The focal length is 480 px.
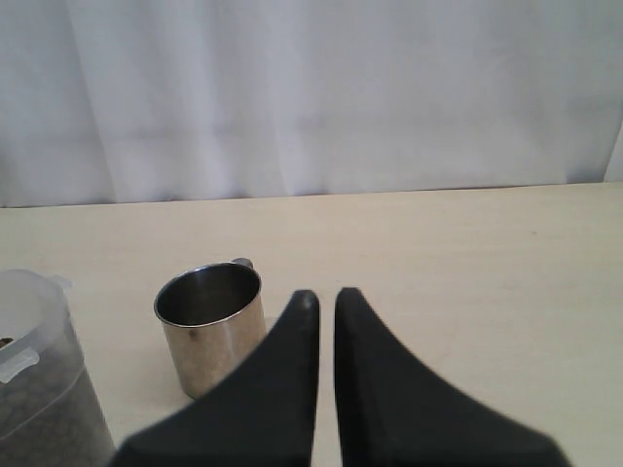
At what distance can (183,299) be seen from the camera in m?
0.399

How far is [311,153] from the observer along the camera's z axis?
698 mm

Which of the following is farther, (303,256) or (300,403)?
(303,256)

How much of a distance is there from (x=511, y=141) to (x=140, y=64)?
0.515 meters

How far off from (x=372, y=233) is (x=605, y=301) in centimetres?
25.6

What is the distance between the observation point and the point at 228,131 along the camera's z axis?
69.1 cm

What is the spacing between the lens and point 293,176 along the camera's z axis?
71.9 cm

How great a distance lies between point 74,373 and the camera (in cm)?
22.9

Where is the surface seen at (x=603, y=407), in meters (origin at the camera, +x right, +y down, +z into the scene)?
(0.208, 0.138, 0.345)

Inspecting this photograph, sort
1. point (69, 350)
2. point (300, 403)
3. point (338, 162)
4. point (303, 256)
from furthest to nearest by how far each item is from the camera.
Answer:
1. point (338, 162)
2. point (303, 256)
3. point (69, 350)
4. point (300, 403)

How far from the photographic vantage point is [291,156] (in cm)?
70.3

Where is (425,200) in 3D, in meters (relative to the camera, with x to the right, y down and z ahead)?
(0.162, -0.019, 0.674)

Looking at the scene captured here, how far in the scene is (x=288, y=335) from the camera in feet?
0.300

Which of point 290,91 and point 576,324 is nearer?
point 576,324

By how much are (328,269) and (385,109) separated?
0.822 ft

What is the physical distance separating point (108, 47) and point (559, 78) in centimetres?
58.6

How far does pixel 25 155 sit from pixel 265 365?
0.788 m

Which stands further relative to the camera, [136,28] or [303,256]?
[136,28]

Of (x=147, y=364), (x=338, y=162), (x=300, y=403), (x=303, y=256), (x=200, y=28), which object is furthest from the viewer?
(x=338, y=162)

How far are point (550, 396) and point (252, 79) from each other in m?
0.500

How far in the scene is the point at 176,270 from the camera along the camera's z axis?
0.559 m

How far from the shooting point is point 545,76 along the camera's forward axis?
0.617 meters

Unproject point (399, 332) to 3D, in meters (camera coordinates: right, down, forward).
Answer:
(0.080, 0.106, 0.433)
